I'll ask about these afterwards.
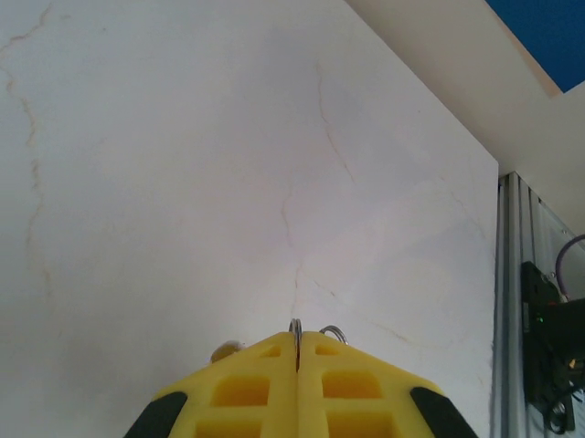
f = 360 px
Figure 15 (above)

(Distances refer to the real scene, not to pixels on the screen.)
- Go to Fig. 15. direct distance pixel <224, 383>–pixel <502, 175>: 708 mm
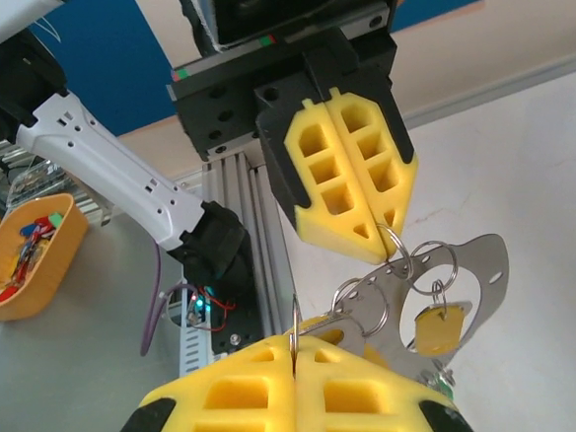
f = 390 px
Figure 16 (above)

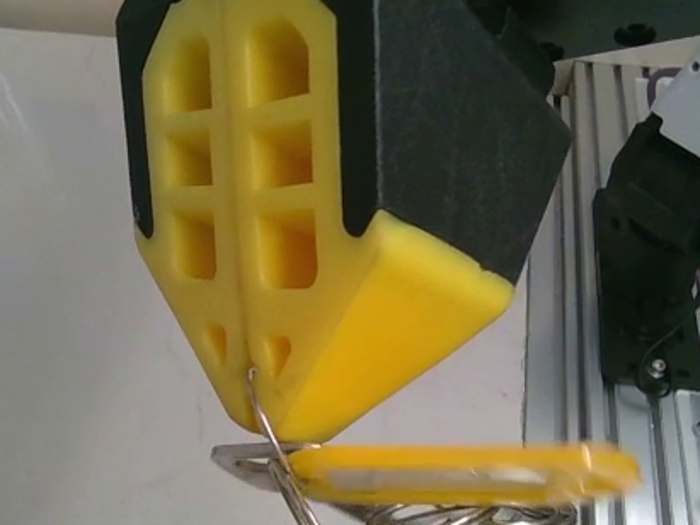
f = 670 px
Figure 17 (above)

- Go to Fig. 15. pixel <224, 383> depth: 71 mm
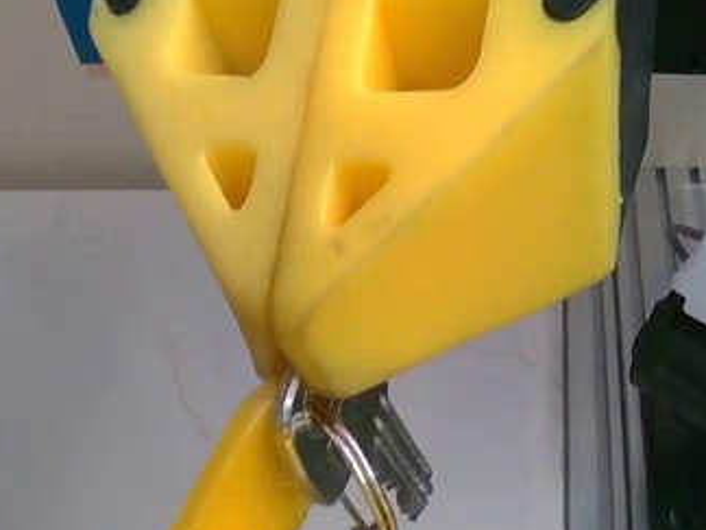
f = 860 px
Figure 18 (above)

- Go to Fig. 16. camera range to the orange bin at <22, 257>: 741 mm
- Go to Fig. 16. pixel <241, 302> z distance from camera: 534 mm
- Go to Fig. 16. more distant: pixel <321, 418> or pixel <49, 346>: pixel <49, 346>
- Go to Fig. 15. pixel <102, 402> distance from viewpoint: 172 mm
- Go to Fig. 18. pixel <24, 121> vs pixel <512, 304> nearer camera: pixel <512, 304>
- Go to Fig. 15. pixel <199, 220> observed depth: 245 mm
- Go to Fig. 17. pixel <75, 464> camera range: 439 mm
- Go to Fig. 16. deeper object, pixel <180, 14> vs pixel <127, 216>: pixel <127, 216>
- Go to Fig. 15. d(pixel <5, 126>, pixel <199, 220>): 121 mm
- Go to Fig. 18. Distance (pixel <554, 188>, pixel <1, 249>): 851 mm
